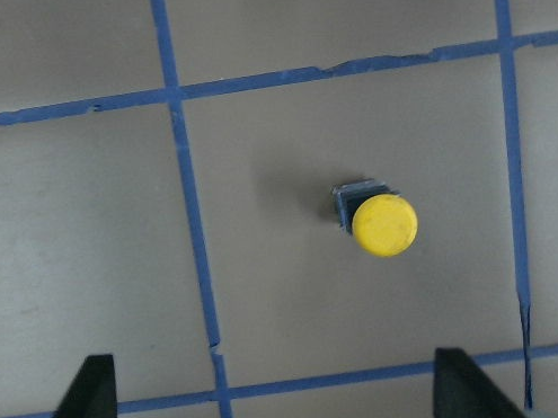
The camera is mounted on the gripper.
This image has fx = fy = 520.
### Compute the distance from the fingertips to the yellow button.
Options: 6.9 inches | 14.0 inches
6.9 inches

